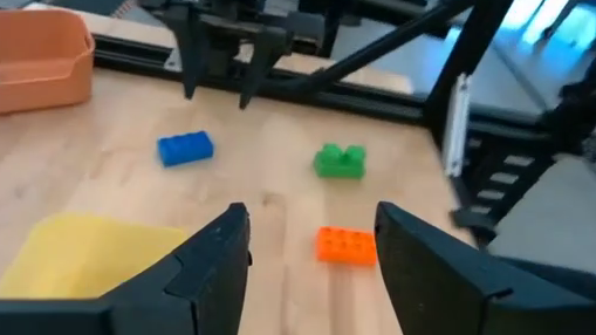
If the left half of the photo were blacked out, could you still see the blue block at pixel (x=183, y=149)? Answer: no
In standard image pixel coordinates, would the check x(the studded orange block at pixel (x=347, y=245)) > x(the blue block at pixel (x=183, y=149)) pass? Answer: yes
